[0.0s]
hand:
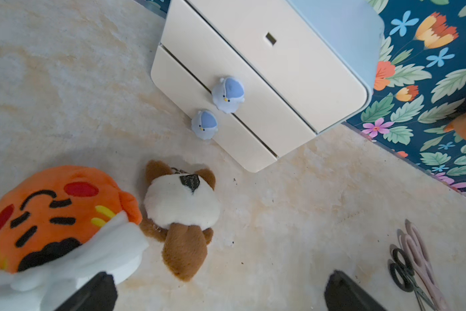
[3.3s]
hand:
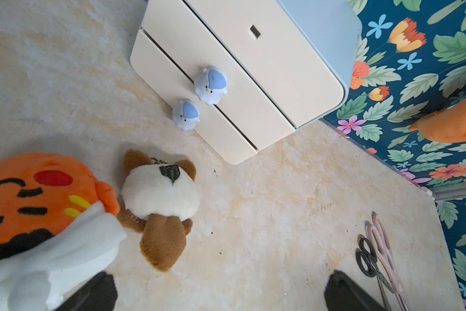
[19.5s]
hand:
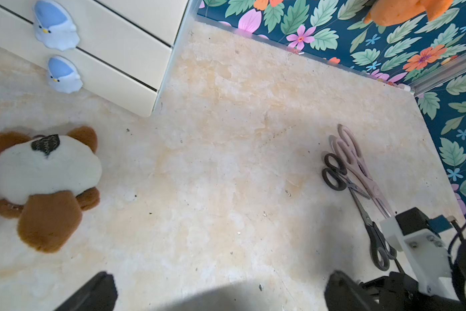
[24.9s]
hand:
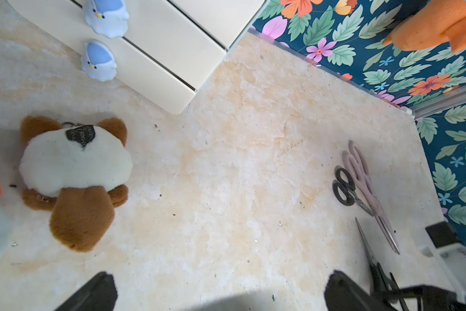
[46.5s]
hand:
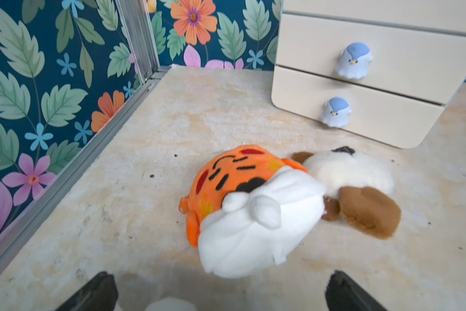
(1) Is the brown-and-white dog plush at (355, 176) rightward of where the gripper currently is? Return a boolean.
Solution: true
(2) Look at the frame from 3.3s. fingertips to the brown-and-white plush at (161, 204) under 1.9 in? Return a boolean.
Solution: false
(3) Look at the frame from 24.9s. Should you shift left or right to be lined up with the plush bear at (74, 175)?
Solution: Confirmed: left.
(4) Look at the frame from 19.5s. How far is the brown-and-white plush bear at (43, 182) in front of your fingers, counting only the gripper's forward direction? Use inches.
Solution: Roughly 3.3 in.
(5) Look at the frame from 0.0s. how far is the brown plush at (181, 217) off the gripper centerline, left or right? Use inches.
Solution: My estimate is 1.5 in left.
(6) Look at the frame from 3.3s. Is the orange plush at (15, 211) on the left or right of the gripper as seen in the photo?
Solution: left
